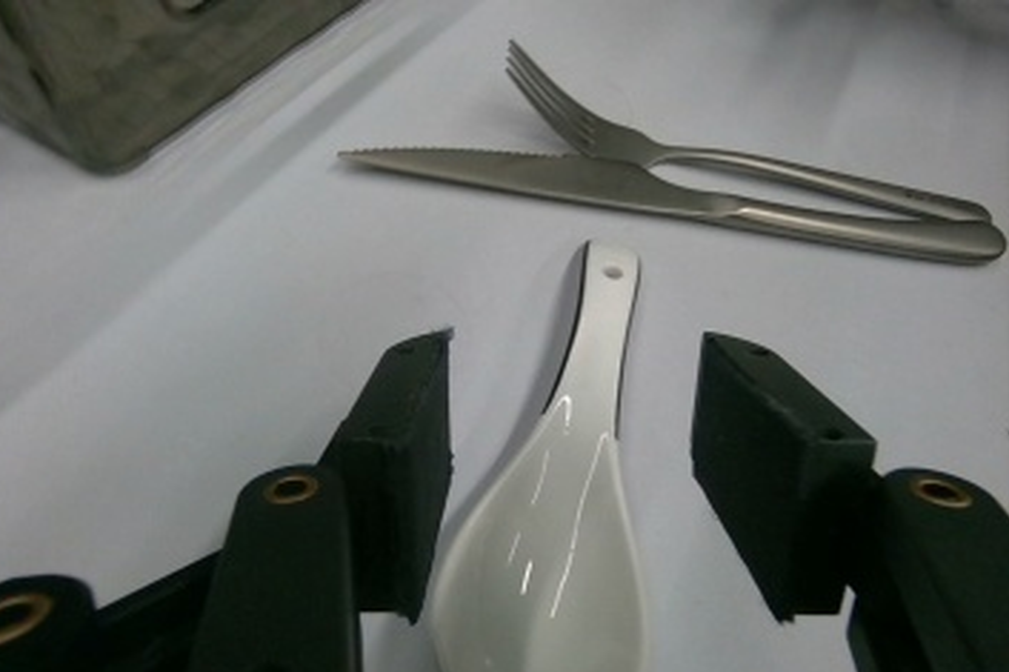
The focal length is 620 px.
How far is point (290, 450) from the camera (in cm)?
14.5
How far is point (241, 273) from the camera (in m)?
0.166
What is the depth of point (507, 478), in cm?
14.6
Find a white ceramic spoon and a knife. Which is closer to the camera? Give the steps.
White ceramic spoon: at (538, 607), depth: about 11.7 cm
Knife: at (558, 178), depth: about 20.2 cm
Comparison: 11.7 < 20.2
Answer: white ceramic spoon
